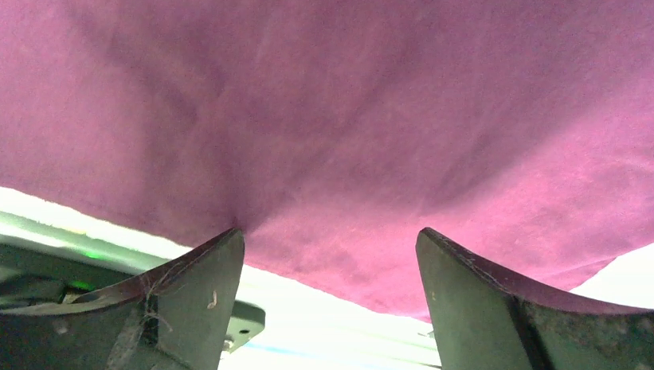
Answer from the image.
The spot at (541, 76) appears at a camera distance of 117 mm.
Of the spot at (471, 349) and the spot at (334, 134), the one with the larger depth is the spot at (334, 134).
From the camera's viewpoint, the farther of the spot at (303, 121) and the spot at (471, 360) is the spot at (303, 121).
The estimated depth of the spot at (53, 135) from the camera is 112 mm.
The spot at (130, 67) has a depth from the camera of 100 mm.
Between the spot at (541, 76) and the spot at (303, 121), the distance is 83 mm.
In the real scene, the spot at (471, 349) and the spot at (130, 67) are separated by 123 mm, point to point.
